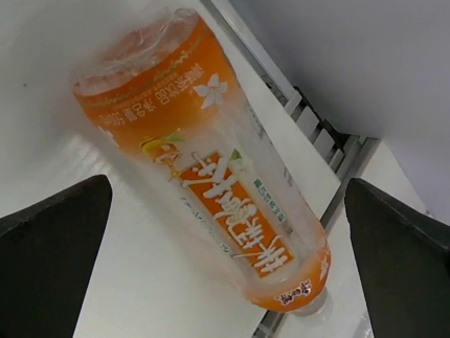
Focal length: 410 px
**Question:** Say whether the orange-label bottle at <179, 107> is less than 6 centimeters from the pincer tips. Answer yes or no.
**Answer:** yes

